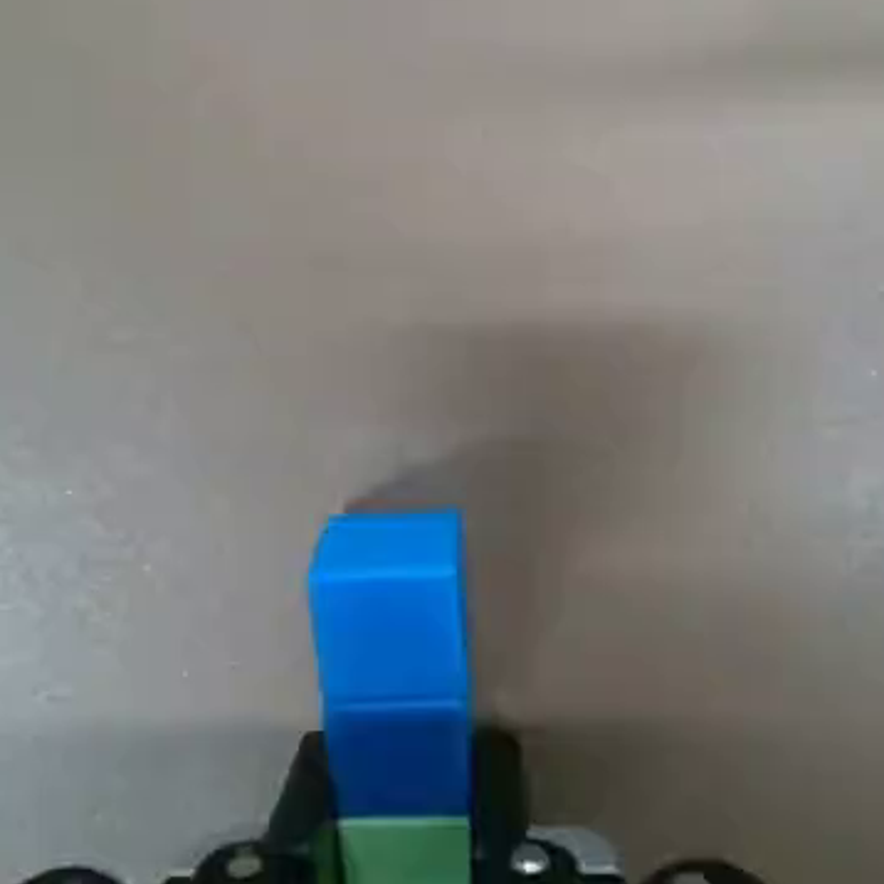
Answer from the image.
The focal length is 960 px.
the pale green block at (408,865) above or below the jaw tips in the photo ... below
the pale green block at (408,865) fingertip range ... 2.4 centimetres
